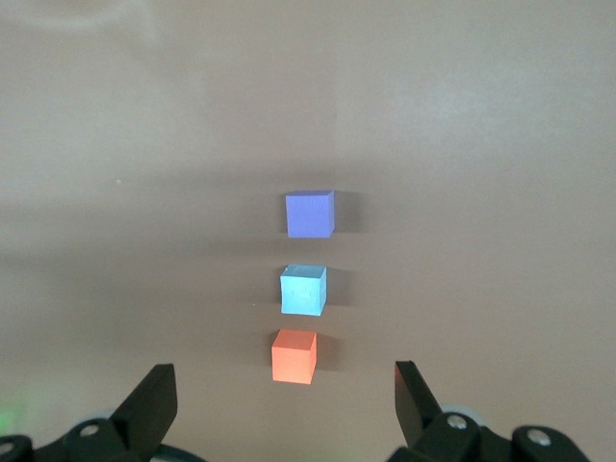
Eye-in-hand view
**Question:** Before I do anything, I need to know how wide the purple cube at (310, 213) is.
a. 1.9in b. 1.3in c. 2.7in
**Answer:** c

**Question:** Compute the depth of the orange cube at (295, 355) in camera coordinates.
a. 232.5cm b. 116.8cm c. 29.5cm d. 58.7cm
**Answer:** d

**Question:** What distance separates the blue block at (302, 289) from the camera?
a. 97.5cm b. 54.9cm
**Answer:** b

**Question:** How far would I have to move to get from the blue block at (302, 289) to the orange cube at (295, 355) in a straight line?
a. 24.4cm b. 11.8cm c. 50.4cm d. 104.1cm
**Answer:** b

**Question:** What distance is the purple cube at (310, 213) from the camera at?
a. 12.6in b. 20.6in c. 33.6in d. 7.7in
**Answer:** b

